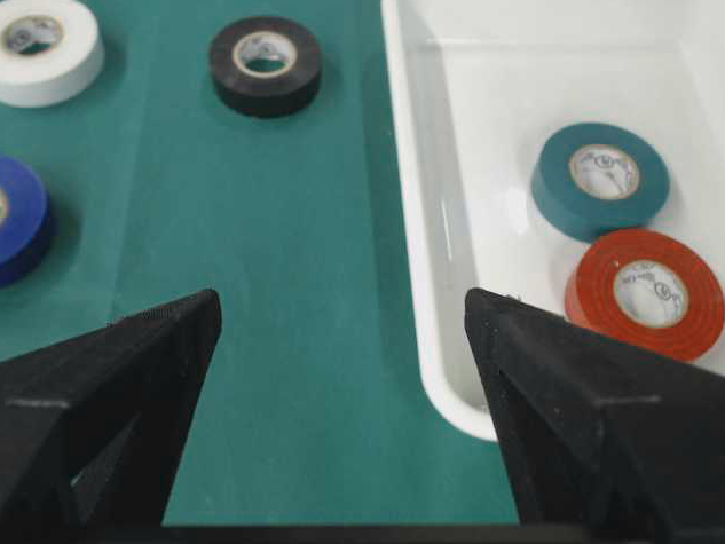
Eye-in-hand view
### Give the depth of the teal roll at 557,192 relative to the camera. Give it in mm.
394 millimetres

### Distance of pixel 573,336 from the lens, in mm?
117 millimetres

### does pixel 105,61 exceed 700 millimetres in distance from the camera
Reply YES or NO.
NO

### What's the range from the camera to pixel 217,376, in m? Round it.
0.35 metres

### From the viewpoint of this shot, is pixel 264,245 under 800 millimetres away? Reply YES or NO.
YES

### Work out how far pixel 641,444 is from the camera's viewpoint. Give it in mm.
80 millimetres

